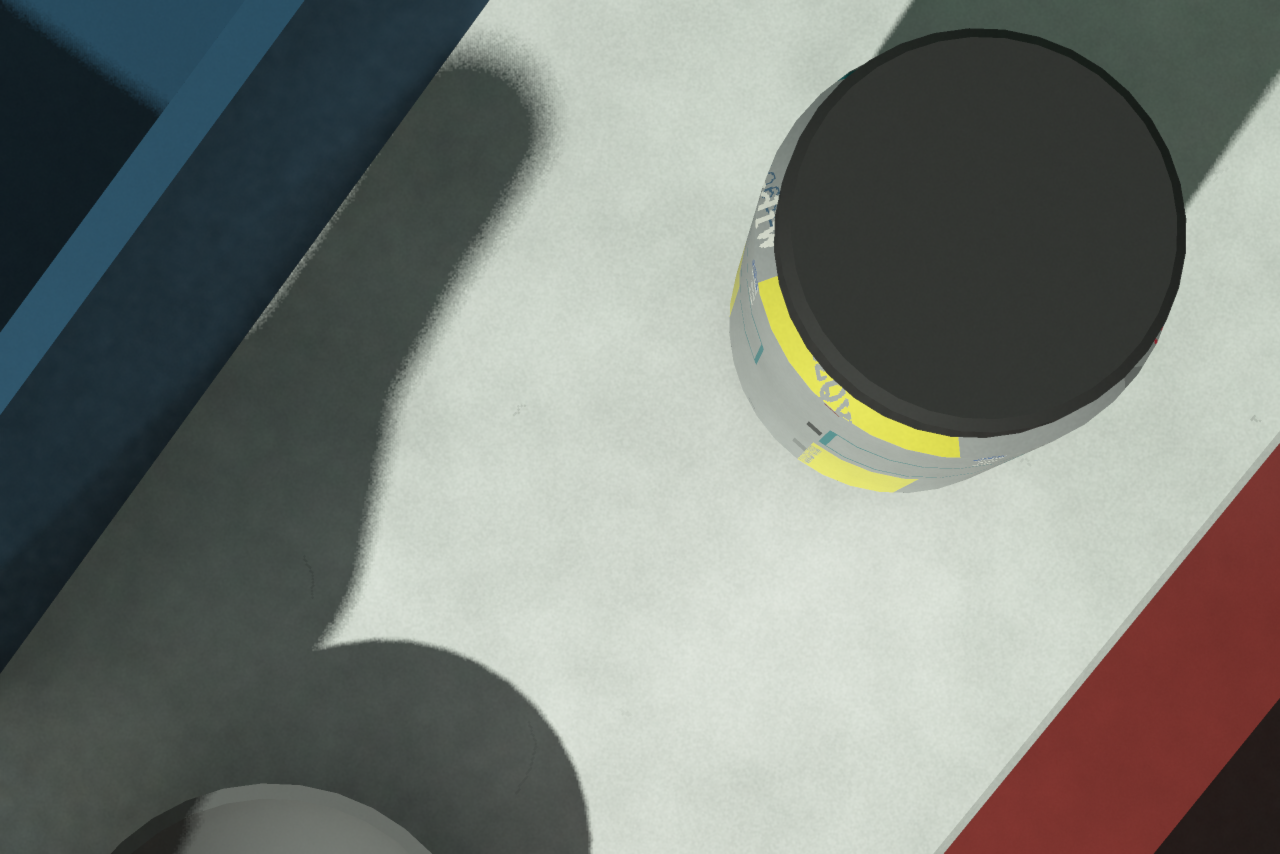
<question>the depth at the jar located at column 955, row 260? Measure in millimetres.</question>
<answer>375 mm</answer>
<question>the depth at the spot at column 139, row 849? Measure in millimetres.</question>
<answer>458 mm</answer>
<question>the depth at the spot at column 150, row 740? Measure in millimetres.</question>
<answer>493 mm</answer>
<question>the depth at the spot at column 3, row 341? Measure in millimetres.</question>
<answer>380 mm</answer>
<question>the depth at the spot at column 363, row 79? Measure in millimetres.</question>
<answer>453 mm</answer>
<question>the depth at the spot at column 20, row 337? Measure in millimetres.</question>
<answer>380 mm</answer>
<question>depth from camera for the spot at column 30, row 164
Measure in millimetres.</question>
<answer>501 mm</answer>
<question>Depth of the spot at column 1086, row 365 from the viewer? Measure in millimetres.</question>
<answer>374 mm</answer>
